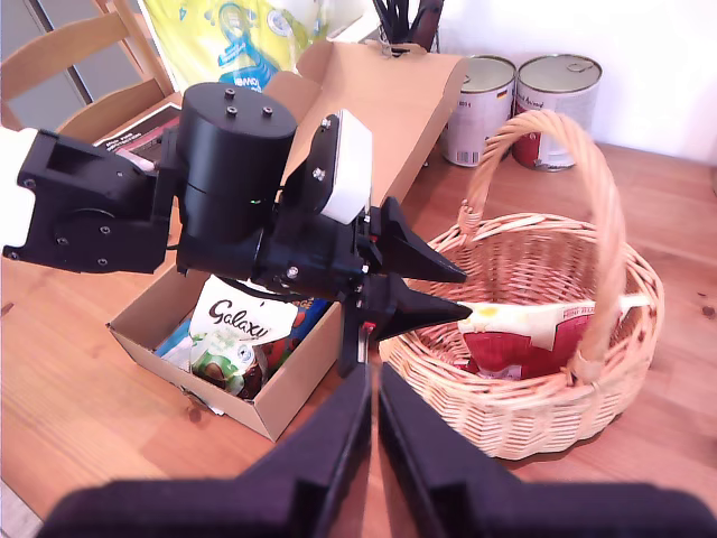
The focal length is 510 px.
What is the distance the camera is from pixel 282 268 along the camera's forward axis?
0.311 meters

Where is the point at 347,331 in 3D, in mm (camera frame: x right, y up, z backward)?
(-11, -37, -316)

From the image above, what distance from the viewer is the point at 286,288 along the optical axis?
32.4cm

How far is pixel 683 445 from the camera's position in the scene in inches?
16.33

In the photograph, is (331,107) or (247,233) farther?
(331,107)

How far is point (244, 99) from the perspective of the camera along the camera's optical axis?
11.25 inches

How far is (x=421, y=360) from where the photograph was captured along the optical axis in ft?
1.177

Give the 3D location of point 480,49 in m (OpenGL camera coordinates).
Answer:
(0.162, 0.316, -0.725)

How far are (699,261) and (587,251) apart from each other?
7.65 inches

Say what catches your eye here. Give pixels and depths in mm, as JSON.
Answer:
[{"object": "basket", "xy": [527, 415], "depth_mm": 351}]

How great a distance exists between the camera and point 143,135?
0.900 metres

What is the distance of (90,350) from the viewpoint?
57.5 centimetres

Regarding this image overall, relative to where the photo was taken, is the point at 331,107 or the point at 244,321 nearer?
the point at 244,321

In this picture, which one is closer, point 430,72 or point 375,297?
point 375,297

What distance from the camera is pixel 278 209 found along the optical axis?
312 mm

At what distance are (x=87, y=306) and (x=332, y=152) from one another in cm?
49.0

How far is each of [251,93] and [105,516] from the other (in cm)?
27.7

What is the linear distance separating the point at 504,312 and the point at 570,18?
460 millimetres
